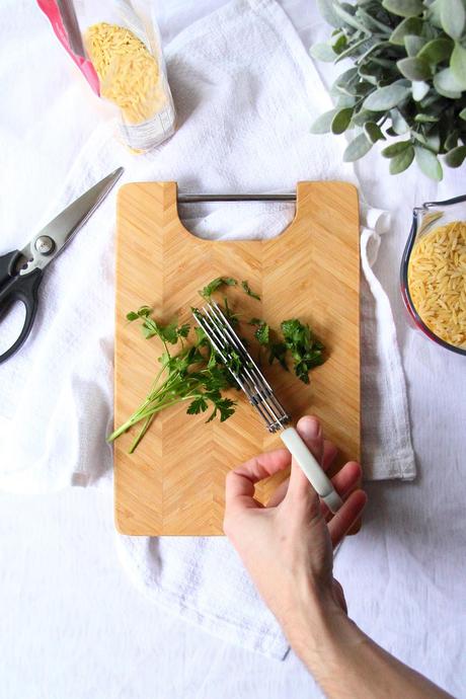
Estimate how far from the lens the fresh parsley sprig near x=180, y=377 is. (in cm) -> 86.7 centimetres
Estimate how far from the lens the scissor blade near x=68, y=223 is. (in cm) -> 92.0 centimetres
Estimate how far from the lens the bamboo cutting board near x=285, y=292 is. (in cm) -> 90.1 centimetres
